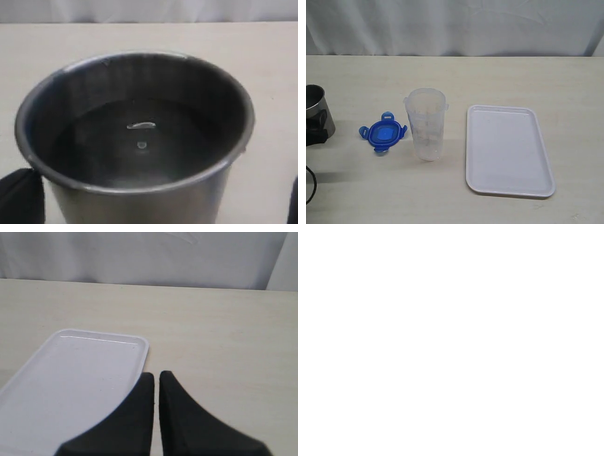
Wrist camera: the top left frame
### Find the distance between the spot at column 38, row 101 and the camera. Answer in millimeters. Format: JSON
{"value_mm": 141}

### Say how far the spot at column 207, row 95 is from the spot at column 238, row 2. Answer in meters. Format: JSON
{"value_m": 0.365}

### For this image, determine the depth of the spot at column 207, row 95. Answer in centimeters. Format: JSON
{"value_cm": 15.6}

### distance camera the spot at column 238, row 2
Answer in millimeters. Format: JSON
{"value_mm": 480}

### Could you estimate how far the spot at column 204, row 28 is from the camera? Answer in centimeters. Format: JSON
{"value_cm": 47.2}

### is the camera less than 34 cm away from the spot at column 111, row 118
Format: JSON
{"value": true}

